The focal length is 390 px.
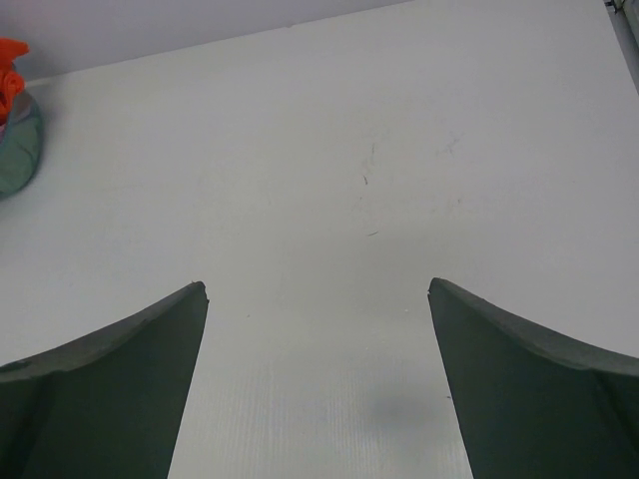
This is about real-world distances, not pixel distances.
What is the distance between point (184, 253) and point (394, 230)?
0.843ft

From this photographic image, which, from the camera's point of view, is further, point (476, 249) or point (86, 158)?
point (86, 158)

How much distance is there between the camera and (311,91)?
1.773 feet

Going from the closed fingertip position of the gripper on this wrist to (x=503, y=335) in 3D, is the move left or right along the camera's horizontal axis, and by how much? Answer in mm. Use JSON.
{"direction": "right", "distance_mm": 44}

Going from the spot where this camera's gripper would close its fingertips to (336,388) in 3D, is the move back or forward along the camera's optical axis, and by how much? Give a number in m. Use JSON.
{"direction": "forward", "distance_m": 0.219}

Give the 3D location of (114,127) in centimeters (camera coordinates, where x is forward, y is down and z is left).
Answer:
(59.9, -18.0, 32.4)

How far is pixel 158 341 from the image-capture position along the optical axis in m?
0.105

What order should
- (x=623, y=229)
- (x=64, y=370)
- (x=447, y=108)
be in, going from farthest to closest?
(x=447, y=108) > (x=623, y=229) > (x=64, y=370)

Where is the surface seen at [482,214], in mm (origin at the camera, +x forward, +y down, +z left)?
(402, -30, -167)

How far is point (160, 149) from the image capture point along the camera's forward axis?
1.834ft

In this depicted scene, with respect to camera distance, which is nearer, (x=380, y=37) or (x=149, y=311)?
(x=149, y=311)

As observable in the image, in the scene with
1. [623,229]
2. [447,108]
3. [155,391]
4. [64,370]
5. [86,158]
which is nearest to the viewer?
[64,370]

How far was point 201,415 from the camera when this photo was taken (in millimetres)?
393

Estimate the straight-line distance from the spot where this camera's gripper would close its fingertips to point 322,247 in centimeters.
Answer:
28.3

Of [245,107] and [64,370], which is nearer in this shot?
[64,370]

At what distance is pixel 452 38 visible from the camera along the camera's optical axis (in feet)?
1.687

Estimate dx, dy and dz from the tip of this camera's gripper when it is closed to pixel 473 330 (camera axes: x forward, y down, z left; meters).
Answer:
(-0.042, 0.007, -0.044)

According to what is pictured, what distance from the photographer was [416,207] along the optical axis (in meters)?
0.425

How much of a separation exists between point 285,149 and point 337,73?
137 mm

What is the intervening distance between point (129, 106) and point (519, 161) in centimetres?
57.0

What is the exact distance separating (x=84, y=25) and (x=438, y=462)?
0.746 m

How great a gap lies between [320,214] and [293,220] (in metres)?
0.034

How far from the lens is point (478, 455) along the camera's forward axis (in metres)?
0.106

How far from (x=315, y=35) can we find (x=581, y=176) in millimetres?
412

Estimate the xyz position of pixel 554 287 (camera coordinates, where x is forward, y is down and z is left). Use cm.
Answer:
(35.5, 4.2, -21.4)

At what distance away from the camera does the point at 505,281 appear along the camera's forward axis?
368 mm

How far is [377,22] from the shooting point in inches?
21.94
